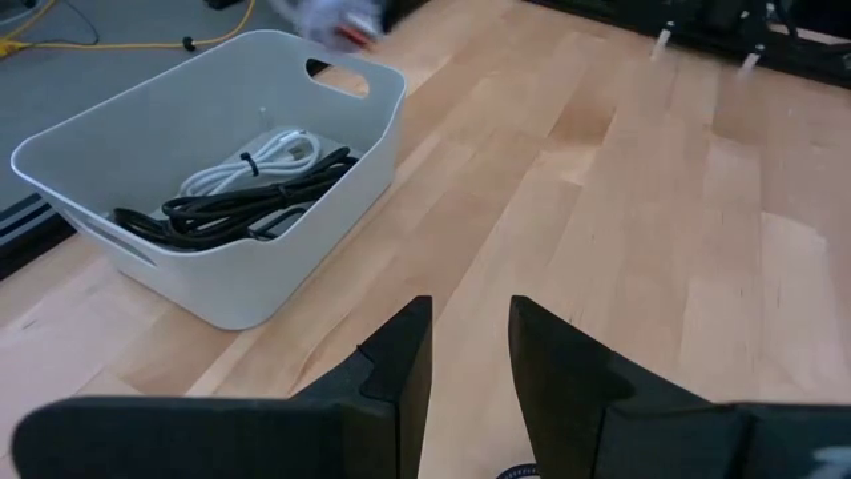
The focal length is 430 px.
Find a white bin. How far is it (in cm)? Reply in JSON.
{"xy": [113, 159], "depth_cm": 27.9}
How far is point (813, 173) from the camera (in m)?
0.425
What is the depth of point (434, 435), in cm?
23.0
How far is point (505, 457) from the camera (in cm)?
22.5
